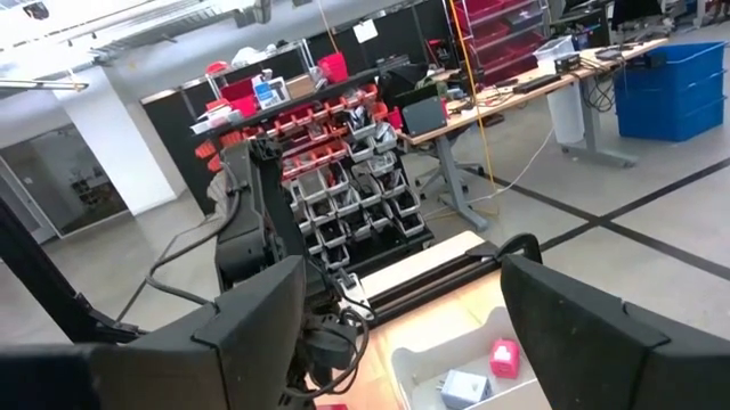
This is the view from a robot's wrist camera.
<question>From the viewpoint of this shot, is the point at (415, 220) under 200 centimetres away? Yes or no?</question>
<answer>no</answer>
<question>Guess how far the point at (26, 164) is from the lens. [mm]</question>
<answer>approximately 4864 millimetres</answer>
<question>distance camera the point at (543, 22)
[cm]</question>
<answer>approximately 490.0 centimetres</answer>
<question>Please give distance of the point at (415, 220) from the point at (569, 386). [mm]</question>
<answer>approximately 2384 millimetres</answer>
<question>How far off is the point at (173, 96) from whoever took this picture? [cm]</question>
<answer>approximately 436.4 centimetres</answer>
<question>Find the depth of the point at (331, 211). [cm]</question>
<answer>approximately 232.4 centimetres</answer>
